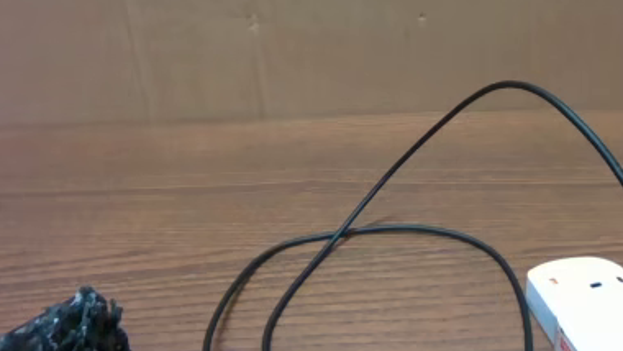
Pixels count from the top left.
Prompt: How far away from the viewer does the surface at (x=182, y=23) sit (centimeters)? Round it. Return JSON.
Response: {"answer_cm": 63}

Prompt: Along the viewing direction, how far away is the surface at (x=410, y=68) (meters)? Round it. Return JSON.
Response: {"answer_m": 0.61}

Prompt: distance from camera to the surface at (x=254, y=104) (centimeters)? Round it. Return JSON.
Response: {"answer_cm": 66}

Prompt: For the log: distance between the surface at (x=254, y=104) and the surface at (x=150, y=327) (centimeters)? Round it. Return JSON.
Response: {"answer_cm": 34}

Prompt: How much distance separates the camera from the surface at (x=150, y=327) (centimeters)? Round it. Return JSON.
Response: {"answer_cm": 38}

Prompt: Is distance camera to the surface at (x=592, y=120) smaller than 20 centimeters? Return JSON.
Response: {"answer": false}

